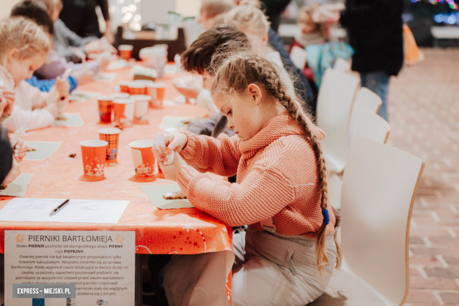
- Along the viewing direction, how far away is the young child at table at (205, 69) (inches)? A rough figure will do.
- about 77 in
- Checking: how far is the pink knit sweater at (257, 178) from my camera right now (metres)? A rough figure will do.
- about 1.49 m
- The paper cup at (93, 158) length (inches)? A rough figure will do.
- about 4 in
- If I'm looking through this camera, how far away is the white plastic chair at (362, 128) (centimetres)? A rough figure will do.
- about 207 cm
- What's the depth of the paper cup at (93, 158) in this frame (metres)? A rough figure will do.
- about 1.69 m
